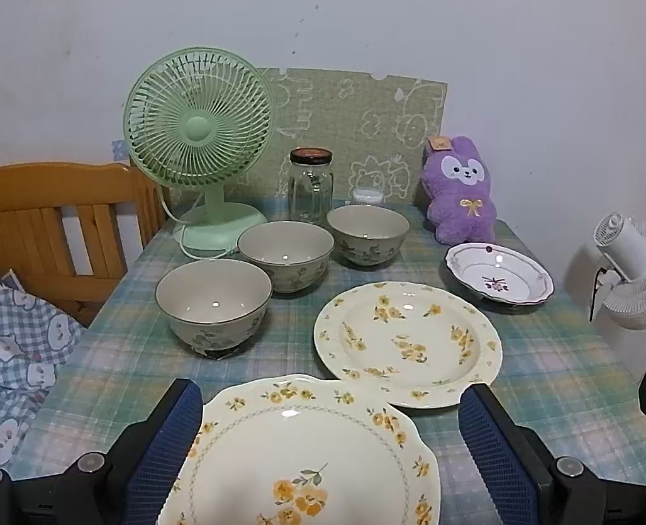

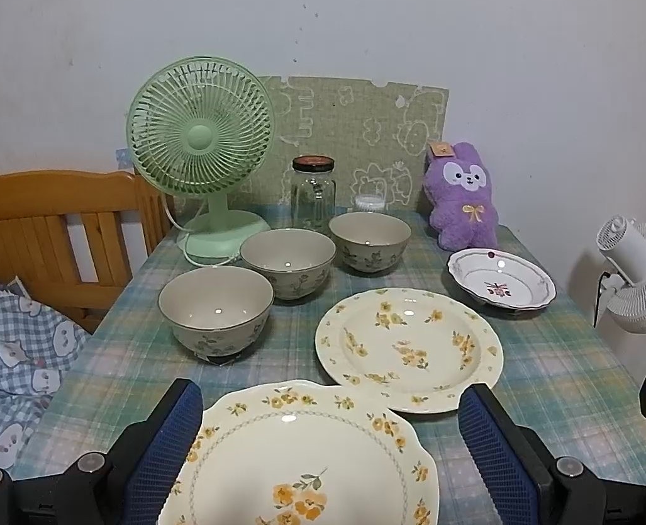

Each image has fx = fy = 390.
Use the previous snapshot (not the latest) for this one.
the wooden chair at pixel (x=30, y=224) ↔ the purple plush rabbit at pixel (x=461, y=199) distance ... 975 millimetres
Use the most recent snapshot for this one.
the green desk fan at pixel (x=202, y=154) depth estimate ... 501 millimetres
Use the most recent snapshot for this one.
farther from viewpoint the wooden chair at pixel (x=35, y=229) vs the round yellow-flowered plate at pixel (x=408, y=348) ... the wooden chair
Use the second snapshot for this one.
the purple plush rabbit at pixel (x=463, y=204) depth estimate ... 659 millimetres
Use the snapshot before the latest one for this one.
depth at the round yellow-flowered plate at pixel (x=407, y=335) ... 441 millimetres
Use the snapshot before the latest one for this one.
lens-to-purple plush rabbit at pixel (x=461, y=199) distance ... 657 millimetres
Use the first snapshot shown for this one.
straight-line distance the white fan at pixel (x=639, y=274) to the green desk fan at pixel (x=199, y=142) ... 915 millimetres
